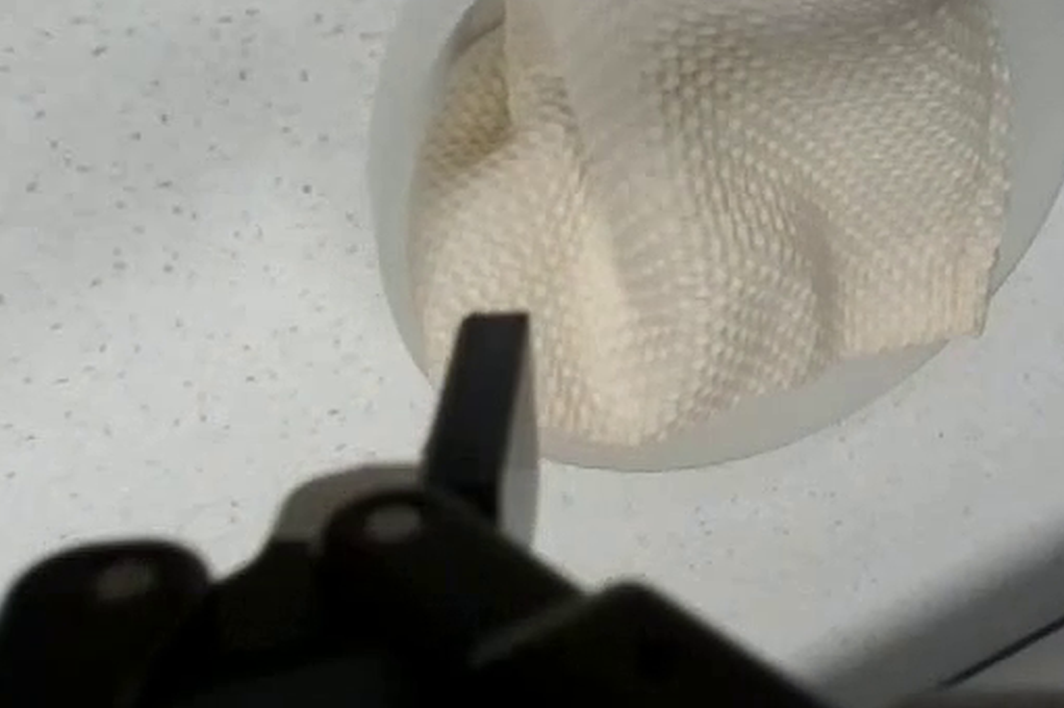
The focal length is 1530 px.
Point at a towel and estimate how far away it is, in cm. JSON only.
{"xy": [715, 140], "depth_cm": 34.2}
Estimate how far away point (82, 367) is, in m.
0.44
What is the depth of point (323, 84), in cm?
41.8
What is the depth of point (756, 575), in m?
0.62
